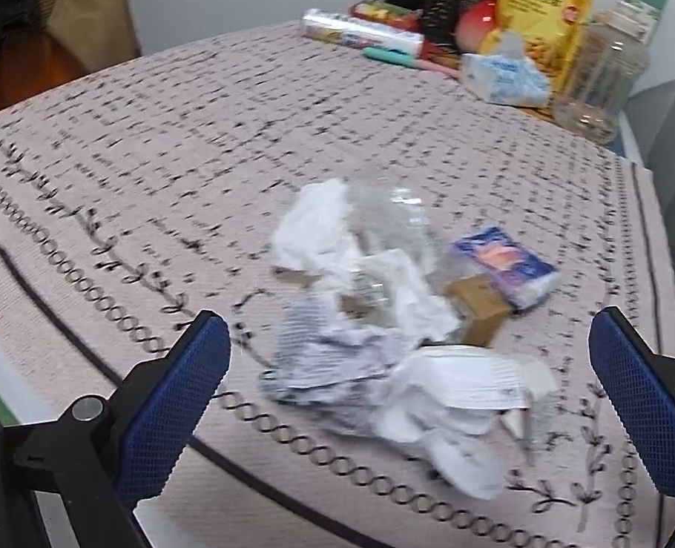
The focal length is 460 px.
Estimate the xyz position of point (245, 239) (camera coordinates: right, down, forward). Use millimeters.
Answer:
(-65, -23, 321)

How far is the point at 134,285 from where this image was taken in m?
0.269

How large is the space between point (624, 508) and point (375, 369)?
17.8cm

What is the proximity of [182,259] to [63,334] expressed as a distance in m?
0.098

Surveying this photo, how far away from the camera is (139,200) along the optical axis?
32.6 centimetres

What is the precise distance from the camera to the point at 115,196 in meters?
0.322

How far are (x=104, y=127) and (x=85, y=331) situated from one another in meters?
0.238

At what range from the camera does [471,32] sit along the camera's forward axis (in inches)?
30.57

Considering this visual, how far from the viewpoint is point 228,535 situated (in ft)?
0.589

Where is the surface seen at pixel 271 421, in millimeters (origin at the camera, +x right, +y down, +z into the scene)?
(-35, 77, 228)

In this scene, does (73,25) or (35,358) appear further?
(73,25)

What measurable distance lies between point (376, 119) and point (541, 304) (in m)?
0.296

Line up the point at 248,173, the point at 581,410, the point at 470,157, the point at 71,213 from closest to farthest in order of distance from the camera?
1. the point at 581,410
2. the point at 71,213
3. the point at 248,173
4. the point at 470,157

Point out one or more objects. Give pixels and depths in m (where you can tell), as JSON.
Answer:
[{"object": "small brown box", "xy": [478, 309], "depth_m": 0.247}, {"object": "blue tissue pack", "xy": [504, 265], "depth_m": 0.314}, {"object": "clear plastic wrapper", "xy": [393, 224]}, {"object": "pink patterned cloth", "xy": [185, 172], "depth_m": 0.362}]

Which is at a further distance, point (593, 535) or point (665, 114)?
point (665, 114)

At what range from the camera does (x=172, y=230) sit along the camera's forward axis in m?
0.312

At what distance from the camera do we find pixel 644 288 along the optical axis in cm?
36.5

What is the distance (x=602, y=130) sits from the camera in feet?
2.005
